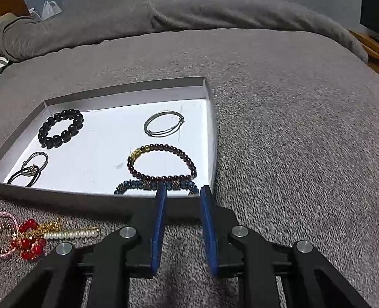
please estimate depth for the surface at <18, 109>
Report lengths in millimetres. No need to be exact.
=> 382 millimetres
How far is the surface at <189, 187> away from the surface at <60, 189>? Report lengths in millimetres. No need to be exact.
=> 146 millimetres
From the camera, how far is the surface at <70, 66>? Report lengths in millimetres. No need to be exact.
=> 524 millimetres
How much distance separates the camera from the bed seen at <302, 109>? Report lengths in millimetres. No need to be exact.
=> 254 millimetres
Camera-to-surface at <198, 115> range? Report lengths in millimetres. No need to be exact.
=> 267 millimetres
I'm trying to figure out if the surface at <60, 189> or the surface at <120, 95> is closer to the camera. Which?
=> The surface at <60, 189>
